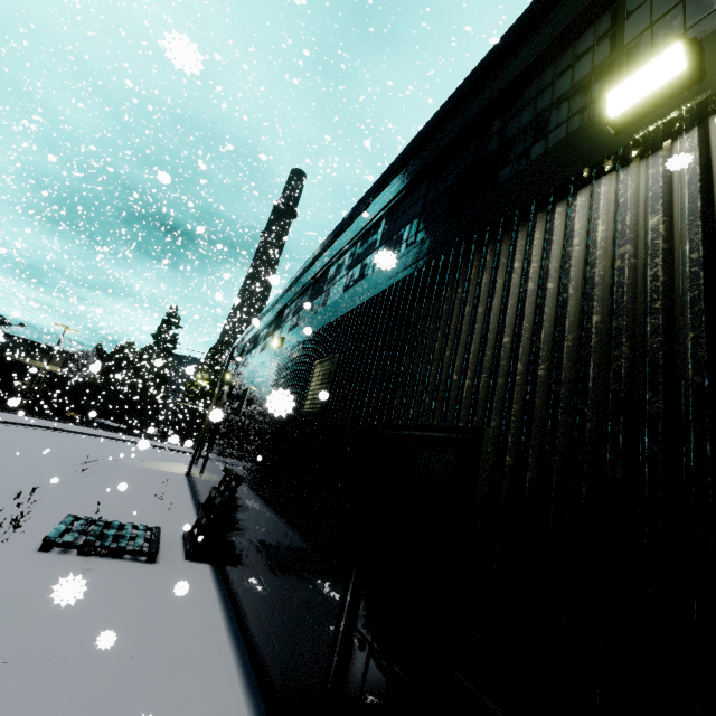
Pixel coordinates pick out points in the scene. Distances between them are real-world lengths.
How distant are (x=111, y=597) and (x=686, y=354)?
7491 millimetres

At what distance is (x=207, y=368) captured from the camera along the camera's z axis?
178 feet

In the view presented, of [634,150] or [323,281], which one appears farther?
[323,281]

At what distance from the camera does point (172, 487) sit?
51.2 ft

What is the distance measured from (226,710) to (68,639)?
217 cm

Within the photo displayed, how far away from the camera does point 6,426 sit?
23.1 m

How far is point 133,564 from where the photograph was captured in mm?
6859

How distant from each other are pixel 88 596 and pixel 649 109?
331 inches

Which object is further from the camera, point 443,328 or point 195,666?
point 195,666

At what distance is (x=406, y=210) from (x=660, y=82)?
3839mm

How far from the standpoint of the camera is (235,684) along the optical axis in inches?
168

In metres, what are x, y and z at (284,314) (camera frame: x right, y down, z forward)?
(-2.48, -1.46, 12.10)

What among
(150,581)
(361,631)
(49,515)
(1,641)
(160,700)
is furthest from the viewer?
(49,515)

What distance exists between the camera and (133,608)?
17.6 feet

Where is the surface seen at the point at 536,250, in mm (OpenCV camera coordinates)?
(1396, -845, 2801)

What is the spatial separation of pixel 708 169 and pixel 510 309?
50.8 inches

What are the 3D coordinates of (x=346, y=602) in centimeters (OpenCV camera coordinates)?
(-11, 237, 347)

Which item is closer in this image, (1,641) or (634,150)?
(634,150)

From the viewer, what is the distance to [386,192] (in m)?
6.56

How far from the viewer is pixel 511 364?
2.62m

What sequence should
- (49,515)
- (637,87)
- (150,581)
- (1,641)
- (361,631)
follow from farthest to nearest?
1. (49,515)
2. (150,581)
3. (1,641)
4. (361,631)
5. (637,87)

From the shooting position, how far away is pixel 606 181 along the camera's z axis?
245 centimetres

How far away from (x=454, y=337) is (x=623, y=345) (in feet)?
4.81
